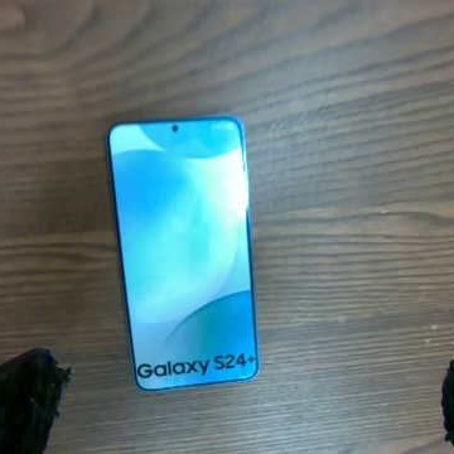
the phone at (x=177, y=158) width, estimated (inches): 2.9
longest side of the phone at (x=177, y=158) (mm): 155
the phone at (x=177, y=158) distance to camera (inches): 8.9
